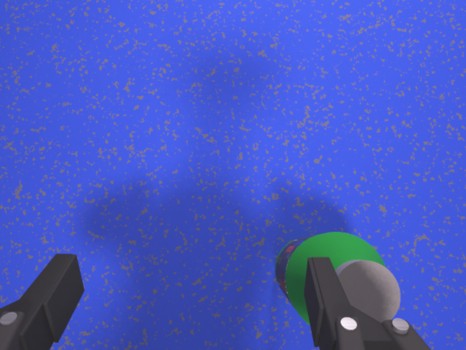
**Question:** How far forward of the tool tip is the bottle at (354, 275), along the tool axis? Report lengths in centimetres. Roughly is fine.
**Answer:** 2

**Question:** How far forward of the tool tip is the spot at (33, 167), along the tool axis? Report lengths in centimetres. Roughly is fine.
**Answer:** 24

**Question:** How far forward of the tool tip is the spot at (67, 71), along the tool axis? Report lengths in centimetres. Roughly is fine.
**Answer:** 30

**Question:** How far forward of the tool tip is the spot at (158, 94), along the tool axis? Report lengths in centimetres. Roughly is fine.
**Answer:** 29

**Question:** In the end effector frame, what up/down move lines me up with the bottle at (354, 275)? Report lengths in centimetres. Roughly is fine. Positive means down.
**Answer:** 2

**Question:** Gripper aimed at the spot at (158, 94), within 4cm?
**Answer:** No.

